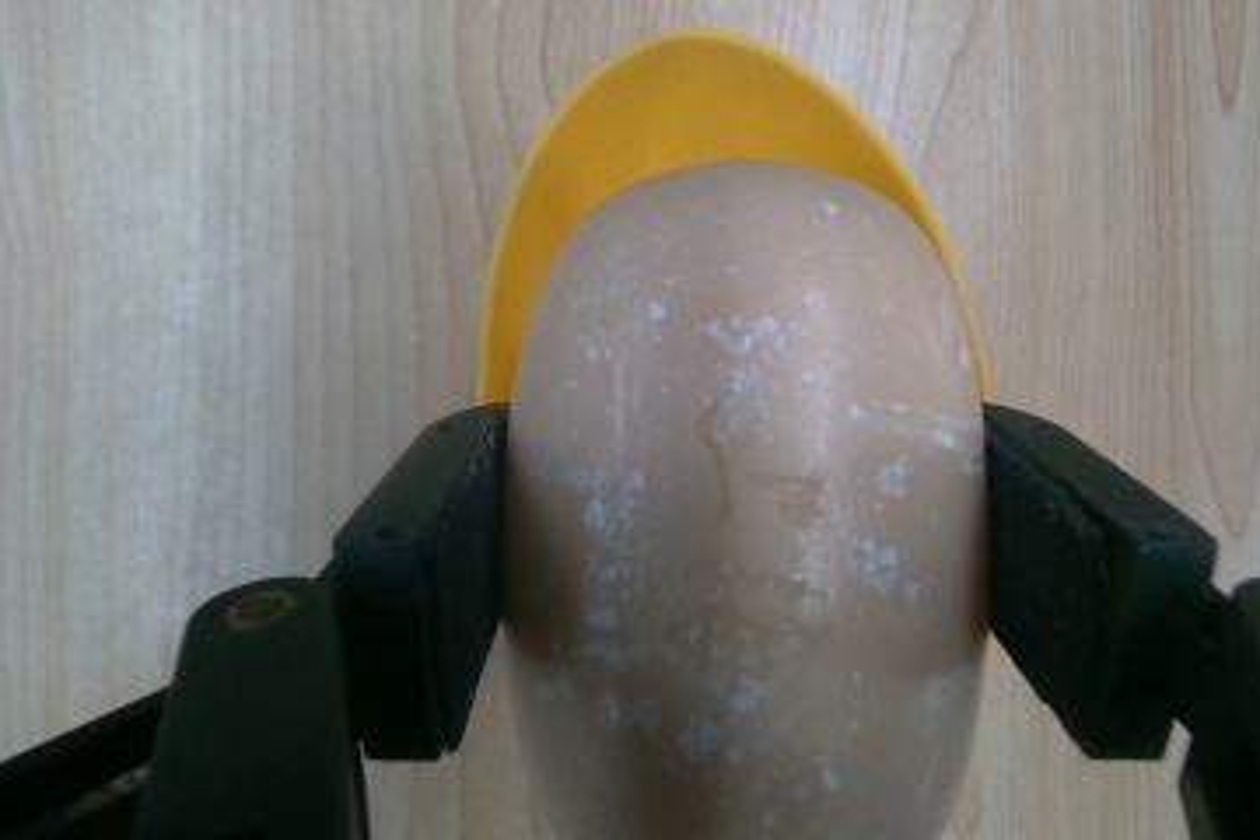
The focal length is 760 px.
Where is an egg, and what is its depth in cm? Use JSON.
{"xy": [743, 456], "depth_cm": 6.8}
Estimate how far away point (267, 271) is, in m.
0.165
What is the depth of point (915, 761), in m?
0.073
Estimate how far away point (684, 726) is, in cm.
6.8
